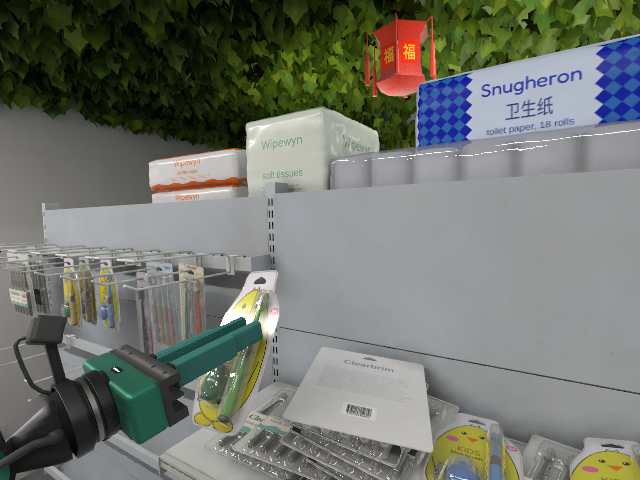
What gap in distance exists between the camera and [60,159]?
2417mm

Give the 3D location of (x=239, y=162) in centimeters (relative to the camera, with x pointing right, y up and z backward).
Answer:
(-22.8, 21.9, -100.8)

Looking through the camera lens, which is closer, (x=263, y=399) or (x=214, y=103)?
(x=263, y=399)

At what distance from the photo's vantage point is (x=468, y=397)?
61.4cm

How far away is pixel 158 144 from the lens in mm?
3026

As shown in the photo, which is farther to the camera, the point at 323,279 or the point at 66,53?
the point at 66,53

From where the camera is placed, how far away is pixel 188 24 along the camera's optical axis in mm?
1755

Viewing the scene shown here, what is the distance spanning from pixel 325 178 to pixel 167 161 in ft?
1.968

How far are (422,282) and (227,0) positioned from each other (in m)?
1.380

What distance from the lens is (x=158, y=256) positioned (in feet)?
3.120

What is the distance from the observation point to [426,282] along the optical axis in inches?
25.17

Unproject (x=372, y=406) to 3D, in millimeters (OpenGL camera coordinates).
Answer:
(74, -235, -504)

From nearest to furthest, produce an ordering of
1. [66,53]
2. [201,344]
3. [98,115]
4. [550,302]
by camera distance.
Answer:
[201,344] → [550,302] → [66,53] → [98,115]

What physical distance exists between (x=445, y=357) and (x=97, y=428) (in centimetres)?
53.0

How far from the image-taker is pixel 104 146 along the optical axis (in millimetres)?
2656

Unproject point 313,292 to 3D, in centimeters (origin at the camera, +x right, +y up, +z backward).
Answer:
(-1.4, -11.4, -77.2)

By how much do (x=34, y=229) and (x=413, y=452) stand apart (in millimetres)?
2708

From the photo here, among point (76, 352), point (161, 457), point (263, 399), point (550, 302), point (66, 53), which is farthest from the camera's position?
point (66, 53)

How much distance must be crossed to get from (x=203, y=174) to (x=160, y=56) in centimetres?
137.1

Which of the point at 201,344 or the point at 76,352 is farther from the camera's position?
the point at 76,352

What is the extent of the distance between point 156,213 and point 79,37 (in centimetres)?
127.7

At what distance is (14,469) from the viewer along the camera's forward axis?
0.272 m

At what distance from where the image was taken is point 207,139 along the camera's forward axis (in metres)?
3.342
